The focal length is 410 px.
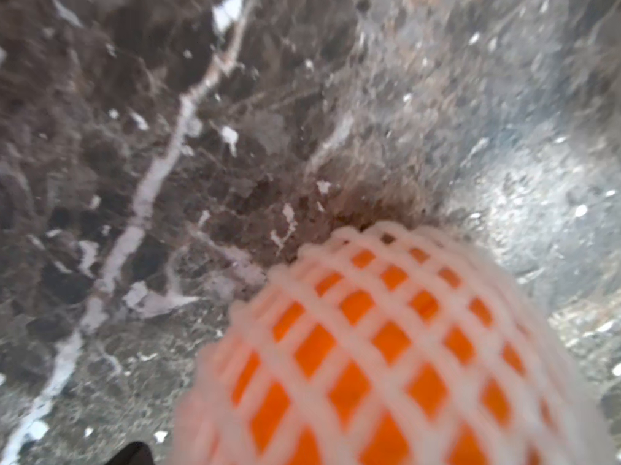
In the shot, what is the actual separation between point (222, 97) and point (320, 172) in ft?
0.099

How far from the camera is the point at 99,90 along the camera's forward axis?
0.110 meters

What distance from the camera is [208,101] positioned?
108 millimetres

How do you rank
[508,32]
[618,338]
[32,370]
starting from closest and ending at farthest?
[508,32], [618,338], [32,370]

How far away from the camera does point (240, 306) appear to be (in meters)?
0.125

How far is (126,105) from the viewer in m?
0.110

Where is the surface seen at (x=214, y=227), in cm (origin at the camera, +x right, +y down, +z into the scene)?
(-2.6, -0.1, 11.9)

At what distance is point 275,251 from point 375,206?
0.102 ft

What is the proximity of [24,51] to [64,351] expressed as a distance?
8.3 cm

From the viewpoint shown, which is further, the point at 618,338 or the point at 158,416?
the point at 158,416

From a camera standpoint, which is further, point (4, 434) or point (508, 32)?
point (4, 434)

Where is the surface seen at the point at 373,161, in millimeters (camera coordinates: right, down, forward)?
(17, -18, 108)

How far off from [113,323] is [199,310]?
0.027m

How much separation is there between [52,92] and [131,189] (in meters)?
0.028

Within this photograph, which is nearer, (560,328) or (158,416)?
(560,328)

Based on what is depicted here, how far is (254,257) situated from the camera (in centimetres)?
12.1

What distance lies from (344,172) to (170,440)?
4.13 inches

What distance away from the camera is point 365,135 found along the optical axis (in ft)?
0.348

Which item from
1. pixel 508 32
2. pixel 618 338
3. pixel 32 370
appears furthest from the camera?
pixel 32 370

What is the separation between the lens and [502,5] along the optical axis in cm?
9.3

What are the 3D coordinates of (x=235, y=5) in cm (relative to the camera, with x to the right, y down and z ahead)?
(-1.7, -5.1, 10.0)

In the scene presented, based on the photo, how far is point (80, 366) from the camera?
0.140 m

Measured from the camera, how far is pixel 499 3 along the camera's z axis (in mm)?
93
